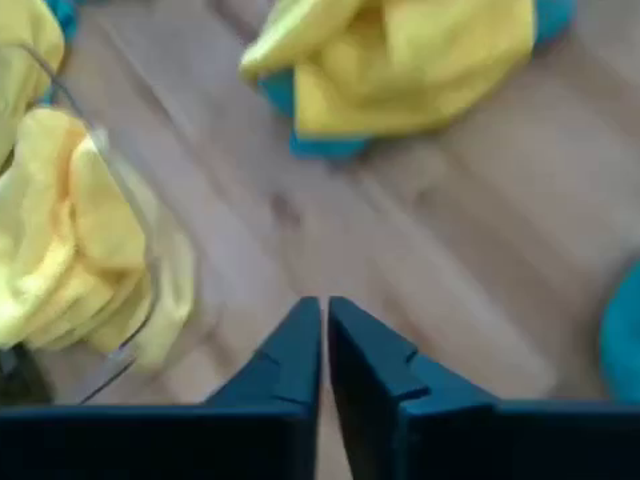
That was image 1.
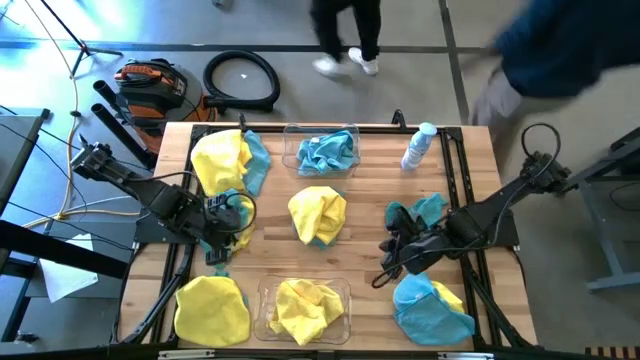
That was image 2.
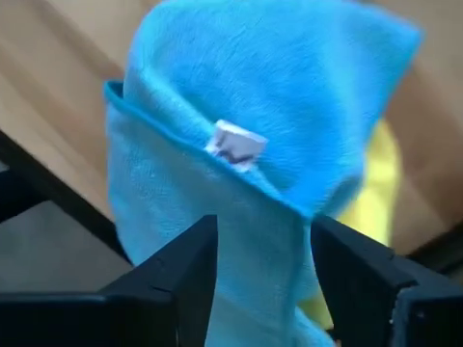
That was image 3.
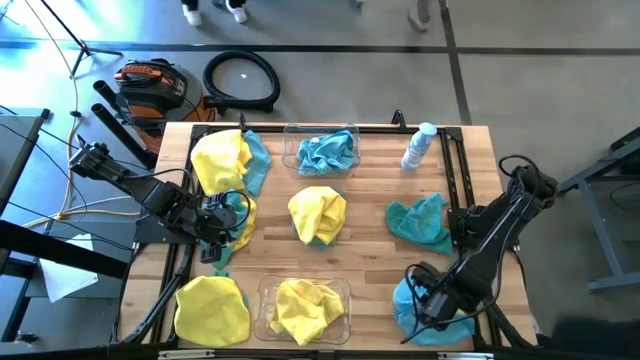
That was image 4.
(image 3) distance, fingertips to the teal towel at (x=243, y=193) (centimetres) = 2
